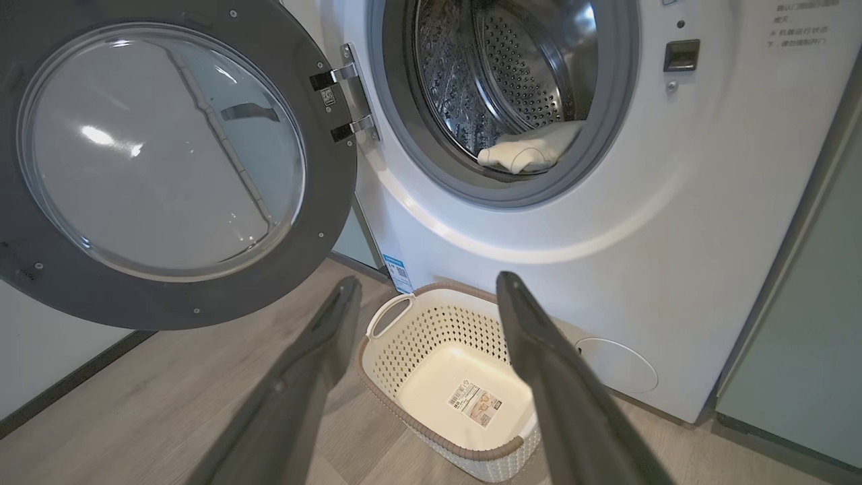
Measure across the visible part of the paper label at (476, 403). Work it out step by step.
Physical size ~ 7.2 cm
Edge pixels: (456, 389), (494, 415)
Size in pixels = sqrt((494 - 456)**2 + (415 - 389)**2) = 46 px
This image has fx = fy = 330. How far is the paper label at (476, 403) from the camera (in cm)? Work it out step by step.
Depth = focal length * physical size / size in pixels = 330 * 7.2 / 46 = 51.7 cm
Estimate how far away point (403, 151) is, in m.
0.483
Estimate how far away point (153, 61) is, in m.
0.319
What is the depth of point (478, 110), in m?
0.636
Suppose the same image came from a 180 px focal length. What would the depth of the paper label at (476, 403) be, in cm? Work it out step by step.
Depth = focal length * physical size / size in pixels = 180 * 7.2 / 46 = 28.2 cm
